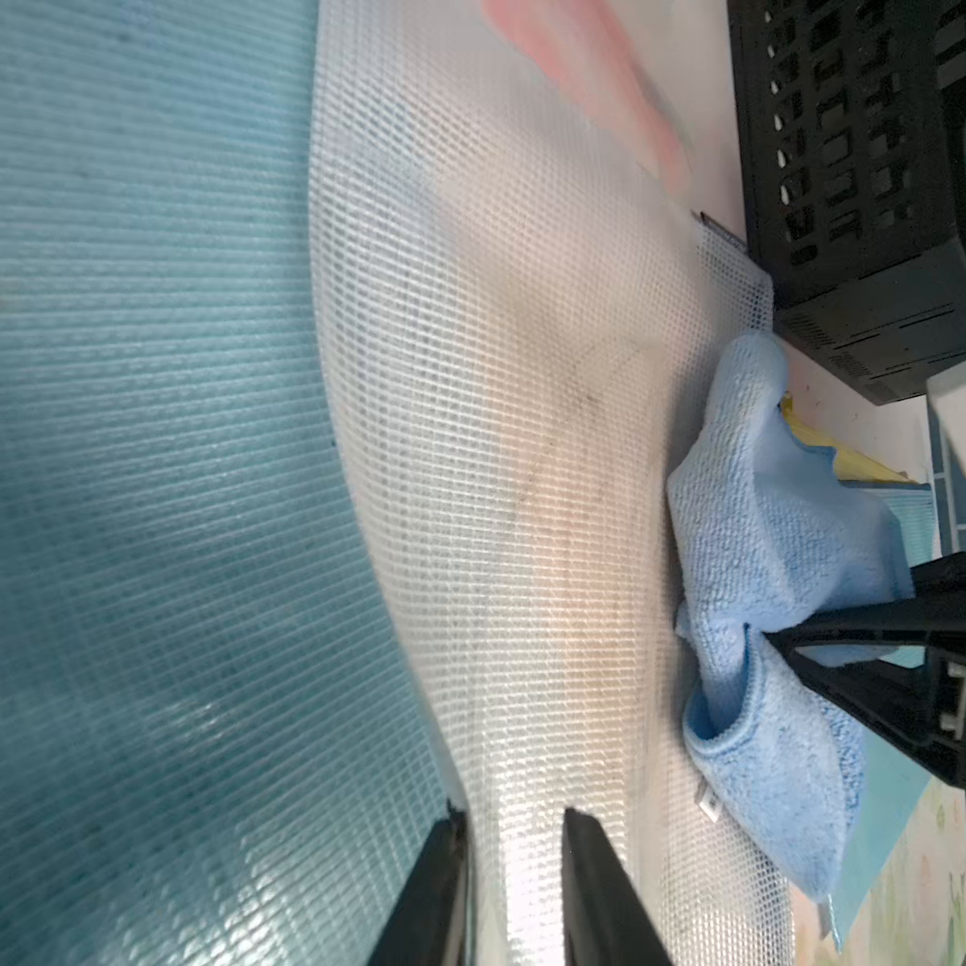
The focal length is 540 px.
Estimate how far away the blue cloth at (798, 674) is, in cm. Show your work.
Physical span: about 21.6 cm
Opposite edges: (776, 343), (814, 898)
Span in the image = sqrt((814 - 776)^2 + (898 - 343)^2) = 556 px
Distance = focal length * physical span / span in the image = 540 * 21.6 / 556 = 21.0 cm
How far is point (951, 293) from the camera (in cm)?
28.8
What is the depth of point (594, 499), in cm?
18.4
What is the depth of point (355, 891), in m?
0.12
